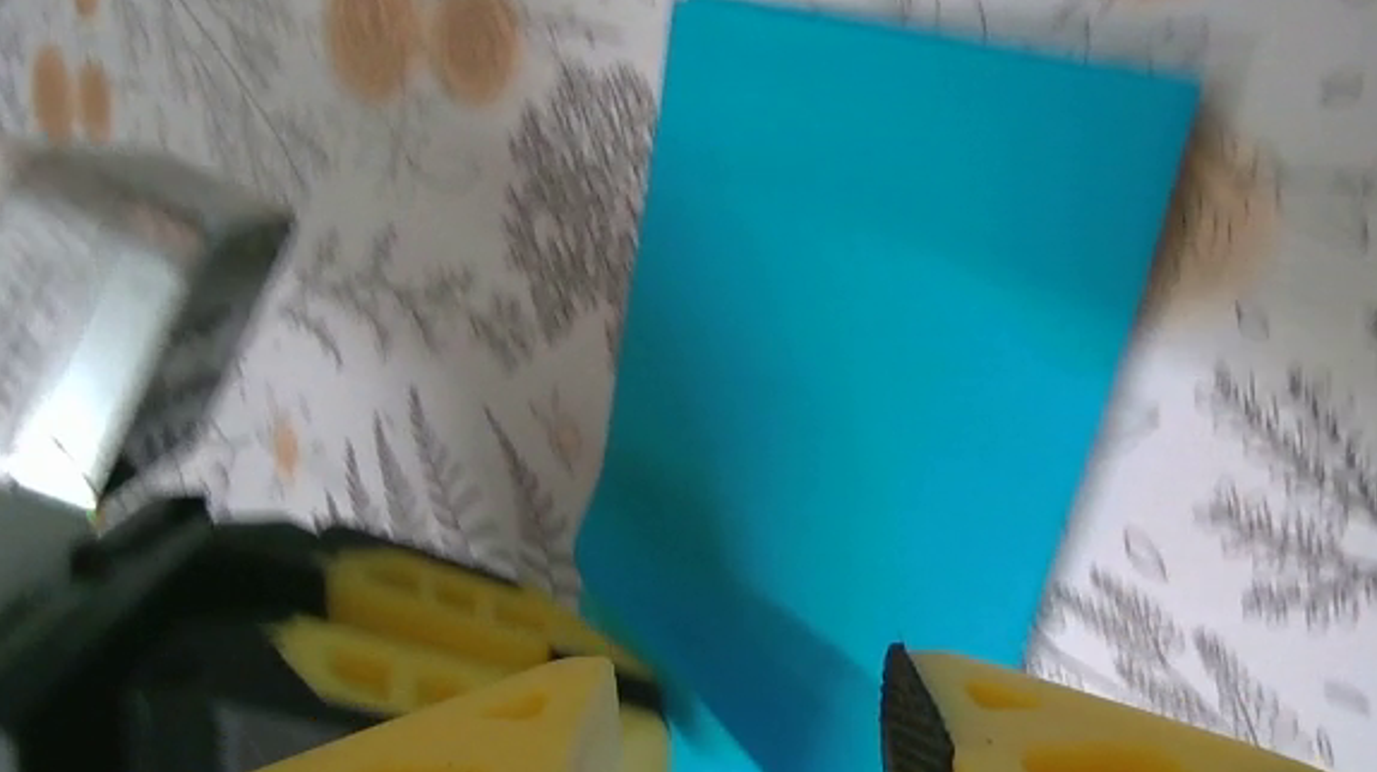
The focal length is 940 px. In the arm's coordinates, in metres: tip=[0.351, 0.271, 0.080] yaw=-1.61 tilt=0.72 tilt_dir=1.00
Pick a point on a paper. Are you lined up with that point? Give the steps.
Paper: pixel (908, 291)
Where the gripper would land if lowered vertically: (1006, 530)
Error right in the image: about -0.016 m
Error up in the image: about 0.037 m
Image right, in the arm's axes = (cos(yaw), sin(yaw)) = (cos(-1.61), sin(-1.61)) = (-0.039, -0.999)
Image up, in the arm's axes = (-sin(yaw), cos(yaw)) = (0.999, -0.039)
Move = error right * image right + error up * image up = -0.016 * (-0.039, -0.999) + 0.037 * (0.999, -0.039) = (0.038, 0.015) m
Target = tip + move = (0.351, 0.271) + (0.038, 0.015) = (0.389, 0.286) m
Distance to move = sqrt(0.038^2 + 0.015^2) = 0.041 m
Lined up (within 0.02 m)? 0.041 >= 0.02, so no
